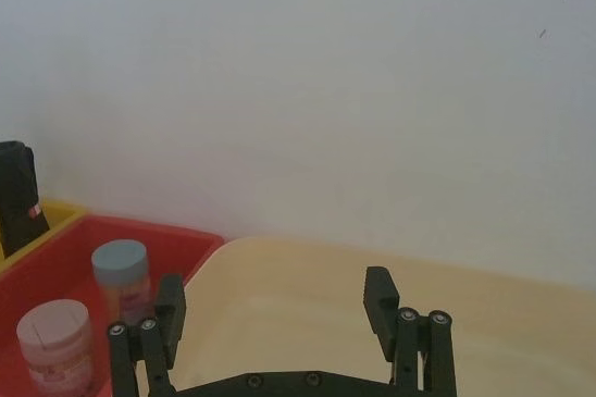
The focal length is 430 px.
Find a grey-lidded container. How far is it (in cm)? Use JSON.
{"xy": [121, 263], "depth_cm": 38.0}
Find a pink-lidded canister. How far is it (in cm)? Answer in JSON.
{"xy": [53, 333], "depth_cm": 30.1}
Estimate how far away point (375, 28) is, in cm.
33.3
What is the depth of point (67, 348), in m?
0.301
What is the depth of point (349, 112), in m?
0.370
